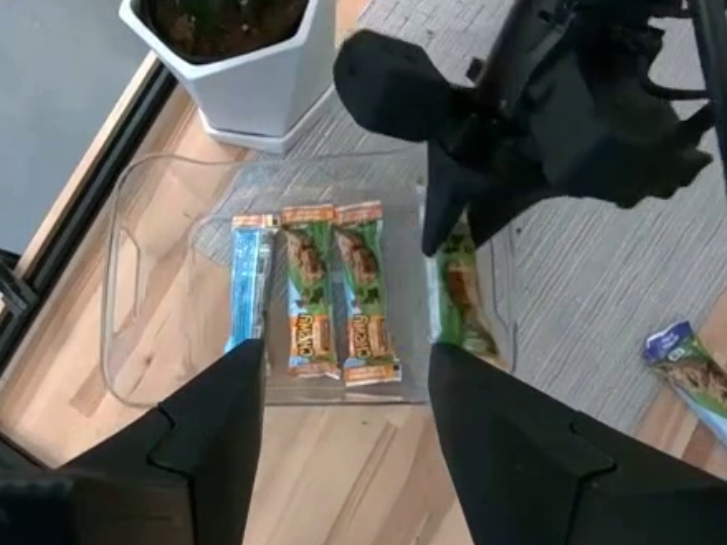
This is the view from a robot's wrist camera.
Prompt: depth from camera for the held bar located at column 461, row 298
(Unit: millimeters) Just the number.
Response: 332

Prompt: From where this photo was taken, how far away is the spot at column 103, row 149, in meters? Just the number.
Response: 0.467

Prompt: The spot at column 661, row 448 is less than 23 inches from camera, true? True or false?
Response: True.

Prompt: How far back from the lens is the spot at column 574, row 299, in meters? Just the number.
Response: 0.432

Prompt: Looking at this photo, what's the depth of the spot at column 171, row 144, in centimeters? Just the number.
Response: 48.1

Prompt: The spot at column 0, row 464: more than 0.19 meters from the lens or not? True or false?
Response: True.

